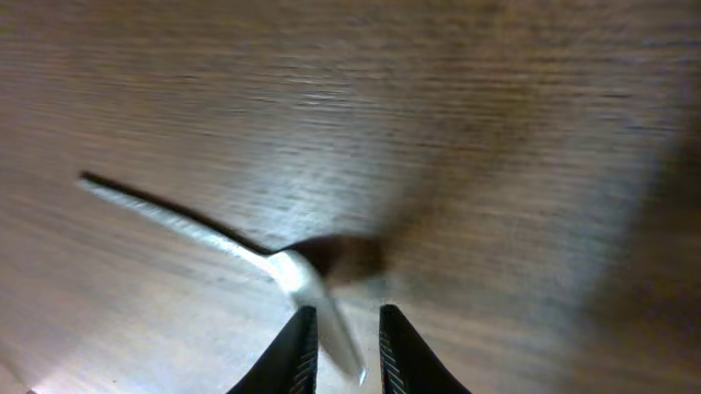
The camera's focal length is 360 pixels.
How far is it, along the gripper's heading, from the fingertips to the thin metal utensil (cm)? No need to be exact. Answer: 2
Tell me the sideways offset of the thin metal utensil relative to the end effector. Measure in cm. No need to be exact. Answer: left: 2
